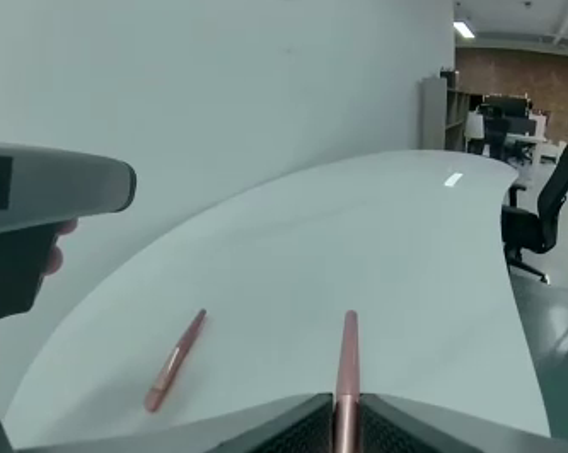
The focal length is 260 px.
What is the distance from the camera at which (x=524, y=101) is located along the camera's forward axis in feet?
8.108

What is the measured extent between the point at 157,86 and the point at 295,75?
0.367 meters

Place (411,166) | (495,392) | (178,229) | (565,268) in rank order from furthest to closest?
(565,268) → (411,166) → (178,229) → (495,392)

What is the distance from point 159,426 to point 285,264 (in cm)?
22.3

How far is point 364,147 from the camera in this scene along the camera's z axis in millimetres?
975

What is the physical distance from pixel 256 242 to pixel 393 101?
1.033 meters

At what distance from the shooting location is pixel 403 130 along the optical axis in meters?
1.195

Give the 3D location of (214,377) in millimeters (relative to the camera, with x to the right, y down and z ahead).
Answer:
(-65, 126, 202)

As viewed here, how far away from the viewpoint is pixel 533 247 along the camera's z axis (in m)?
1.142

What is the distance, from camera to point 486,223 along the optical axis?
321 mm

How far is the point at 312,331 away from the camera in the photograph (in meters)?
0.224

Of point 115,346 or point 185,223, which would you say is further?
point 185,223

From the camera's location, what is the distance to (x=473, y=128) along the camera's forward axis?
5.307 ft

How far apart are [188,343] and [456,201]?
47.1 centimetres

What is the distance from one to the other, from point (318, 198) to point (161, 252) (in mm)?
305

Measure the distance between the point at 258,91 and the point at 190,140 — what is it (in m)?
0.209

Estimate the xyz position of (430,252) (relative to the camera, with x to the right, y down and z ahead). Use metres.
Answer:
(0.183, 0.030, 0.289)

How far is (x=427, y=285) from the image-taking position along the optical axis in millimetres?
240

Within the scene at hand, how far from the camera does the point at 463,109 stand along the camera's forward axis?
4.984 ft

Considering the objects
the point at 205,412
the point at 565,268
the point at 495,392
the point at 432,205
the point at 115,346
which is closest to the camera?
the point at 495,392

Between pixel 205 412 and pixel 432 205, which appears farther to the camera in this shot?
pixel 432 205

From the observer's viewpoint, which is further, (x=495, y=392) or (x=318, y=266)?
(x=318, y=266)

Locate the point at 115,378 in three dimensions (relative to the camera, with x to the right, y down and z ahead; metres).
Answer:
(-0.177, 0.141, 0.218)
